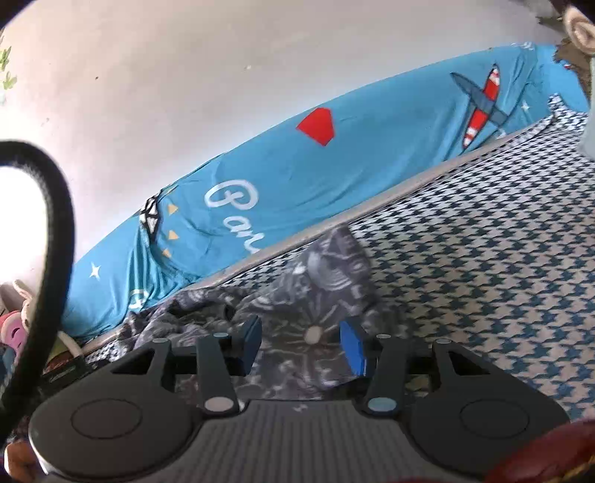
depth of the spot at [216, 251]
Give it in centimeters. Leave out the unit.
45.7
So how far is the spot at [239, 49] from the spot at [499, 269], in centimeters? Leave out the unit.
50.6
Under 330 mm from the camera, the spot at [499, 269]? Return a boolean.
True
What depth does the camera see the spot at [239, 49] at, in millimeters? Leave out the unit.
375
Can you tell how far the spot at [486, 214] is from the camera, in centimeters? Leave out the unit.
28.4
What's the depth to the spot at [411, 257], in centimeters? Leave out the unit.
30.2
